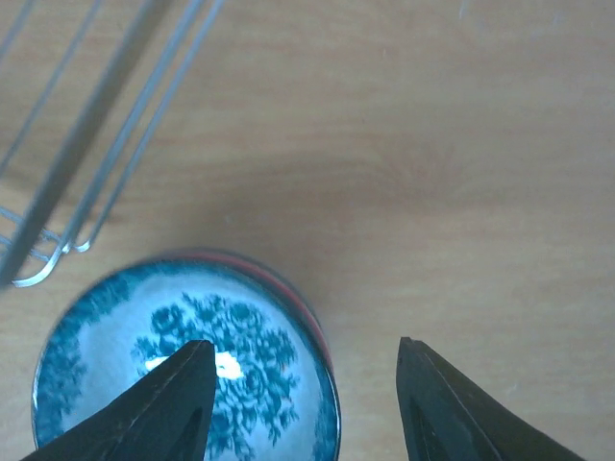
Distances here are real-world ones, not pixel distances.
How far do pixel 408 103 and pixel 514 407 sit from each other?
0.701ft

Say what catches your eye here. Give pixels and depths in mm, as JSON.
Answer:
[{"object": "bowl", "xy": [259, 389], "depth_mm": 175}]

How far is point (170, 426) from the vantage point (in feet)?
0.221

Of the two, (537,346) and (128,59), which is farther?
(537,346)

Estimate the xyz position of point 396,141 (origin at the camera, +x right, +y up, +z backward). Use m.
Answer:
(0.059, 0.056, -0.245)

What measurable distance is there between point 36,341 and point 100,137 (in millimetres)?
127

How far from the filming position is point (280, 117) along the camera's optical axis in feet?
0.781

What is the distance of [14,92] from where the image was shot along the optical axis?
0.224 metres

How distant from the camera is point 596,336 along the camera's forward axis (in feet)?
0.837

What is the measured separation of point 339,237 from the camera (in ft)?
0.787

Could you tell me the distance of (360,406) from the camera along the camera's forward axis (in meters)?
0.239

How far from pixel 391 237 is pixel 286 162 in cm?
8.2

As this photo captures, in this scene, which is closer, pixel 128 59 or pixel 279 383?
pixel 279 383

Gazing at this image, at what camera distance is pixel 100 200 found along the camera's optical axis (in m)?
0.227

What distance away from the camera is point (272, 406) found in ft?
0.566

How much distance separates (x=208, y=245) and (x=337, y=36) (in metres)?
0.157

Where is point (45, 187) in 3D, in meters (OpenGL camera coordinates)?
(-0.155, 0.024, -0.224)

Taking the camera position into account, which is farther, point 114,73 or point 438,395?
point 114,73
